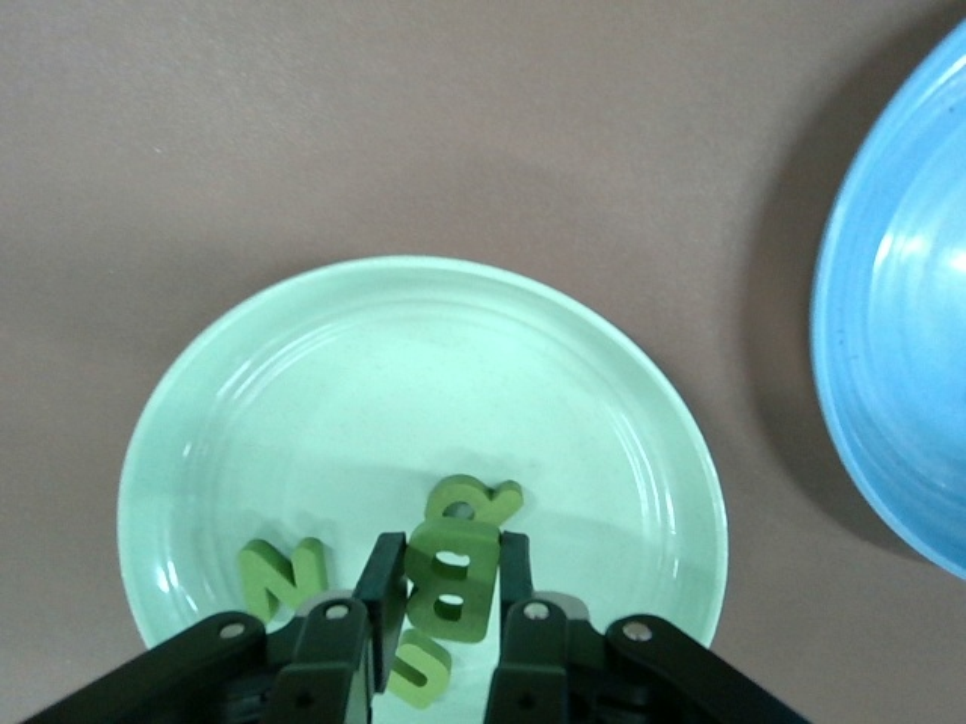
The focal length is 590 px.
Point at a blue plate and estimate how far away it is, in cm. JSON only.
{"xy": [891, 282], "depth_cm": 18.4}
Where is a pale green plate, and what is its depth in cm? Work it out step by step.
Position in the image: (364, 380)
Edge pixels: (128, 451), (706, 449)
Size in pixels = sqrt((706 - 128)^2 + (451 - 449)^2) = 578 px
Real size: about 17.9 cm
Distance = focal length * real size / size in pixels = 590 * 17.9 / 578 = 18.3 cm
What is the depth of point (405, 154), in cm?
19.0
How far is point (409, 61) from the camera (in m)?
0.185
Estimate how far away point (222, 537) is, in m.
0.212
